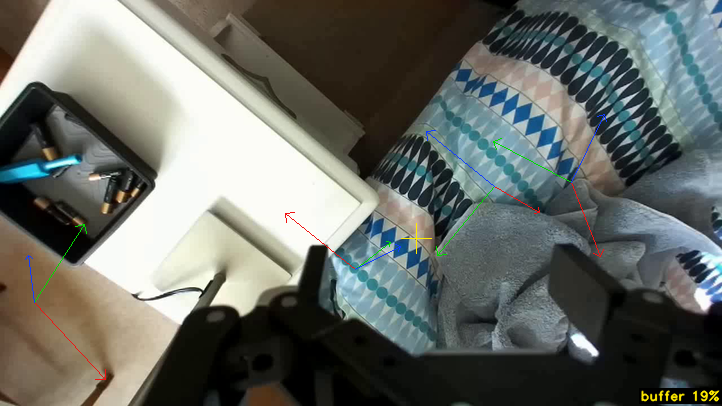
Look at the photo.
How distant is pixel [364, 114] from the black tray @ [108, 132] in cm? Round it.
Approximately 77 centimeters.

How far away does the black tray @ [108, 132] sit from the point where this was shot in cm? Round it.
Approximately 53 centimeters.

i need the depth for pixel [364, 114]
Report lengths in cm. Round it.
Approximately 121 centimeters.

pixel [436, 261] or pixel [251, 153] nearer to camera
Pixel [251, 153].

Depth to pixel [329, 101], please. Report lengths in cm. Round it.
Approximately 110 centimeters.

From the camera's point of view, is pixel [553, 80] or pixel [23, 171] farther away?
Pixel [553, 80].

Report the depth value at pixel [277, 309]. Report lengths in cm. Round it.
Approximately 11 centimeters.

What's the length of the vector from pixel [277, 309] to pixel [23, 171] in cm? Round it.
Approximately 59 centimeters.

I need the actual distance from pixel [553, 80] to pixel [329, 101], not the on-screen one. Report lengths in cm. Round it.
Approximately 62 centimeters.

